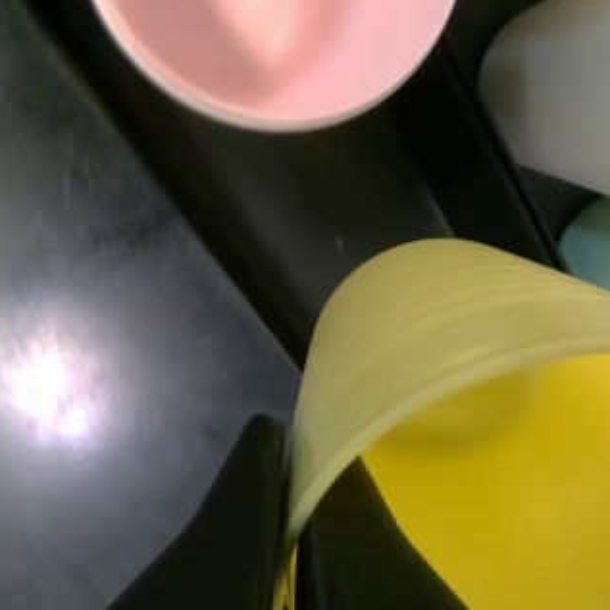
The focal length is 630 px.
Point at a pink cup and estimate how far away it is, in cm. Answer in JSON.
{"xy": [276, 14], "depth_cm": 19.9}
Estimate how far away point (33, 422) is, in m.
0.212
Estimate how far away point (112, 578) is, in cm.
23.1
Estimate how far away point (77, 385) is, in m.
0.213
